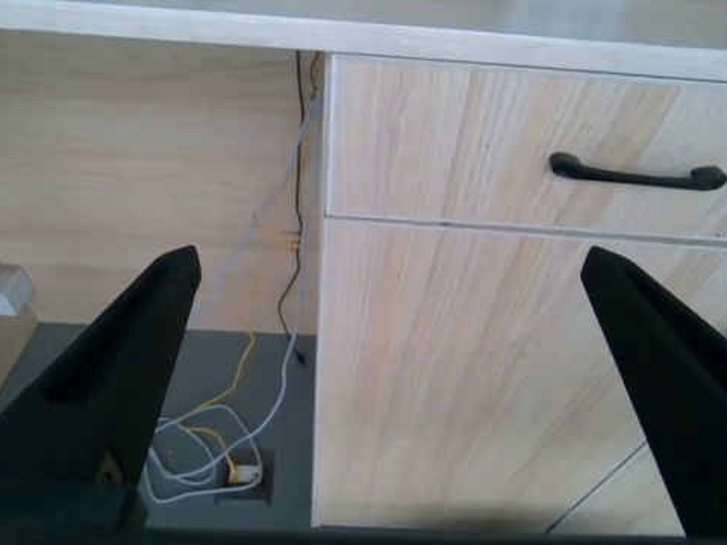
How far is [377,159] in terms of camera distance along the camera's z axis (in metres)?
0.38

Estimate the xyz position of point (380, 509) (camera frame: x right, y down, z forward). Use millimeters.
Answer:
(31, 406, 867)

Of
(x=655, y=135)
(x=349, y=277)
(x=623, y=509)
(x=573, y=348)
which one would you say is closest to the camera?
(x=655, y=135)

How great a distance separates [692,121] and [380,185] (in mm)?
216

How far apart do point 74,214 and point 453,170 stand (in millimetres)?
926

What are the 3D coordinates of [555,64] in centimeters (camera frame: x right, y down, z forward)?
(11.9, -12.9, 32.3)

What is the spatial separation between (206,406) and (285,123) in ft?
2.13

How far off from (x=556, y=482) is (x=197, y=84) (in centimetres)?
84.5

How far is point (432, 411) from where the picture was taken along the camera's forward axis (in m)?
0.63

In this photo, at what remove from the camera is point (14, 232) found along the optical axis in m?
1.08

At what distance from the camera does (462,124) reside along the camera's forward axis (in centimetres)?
35.4

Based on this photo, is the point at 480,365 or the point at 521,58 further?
the point at 480,365

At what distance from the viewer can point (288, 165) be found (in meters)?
0.95

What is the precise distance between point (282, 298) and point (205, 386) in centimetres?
26.7

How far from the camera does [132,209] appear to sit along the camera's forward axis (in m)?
1.03

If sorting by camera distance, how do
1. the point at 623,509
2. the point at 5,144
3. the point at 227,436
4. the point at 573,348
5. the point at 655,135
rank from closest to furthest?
the point at 655,135, the point at 573,348, the point at 623,509, the point at 5,144, the point at 227,436

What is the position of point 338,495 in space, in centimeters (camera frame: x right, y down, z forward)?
(-4.0, 36.6, 82.9)

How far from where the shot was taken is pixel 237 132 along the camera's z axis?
2.958ft

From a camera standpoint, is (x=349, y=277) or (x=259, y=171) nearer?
(x=349, y=277)

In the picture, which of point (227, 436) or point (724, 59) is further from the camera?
point (227, 436)

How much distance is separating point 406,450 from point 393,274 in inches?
13.84

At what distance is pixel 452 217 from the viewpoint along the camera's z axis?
41.1 centimetres

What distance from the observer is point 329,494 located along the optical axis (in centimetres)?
82.4
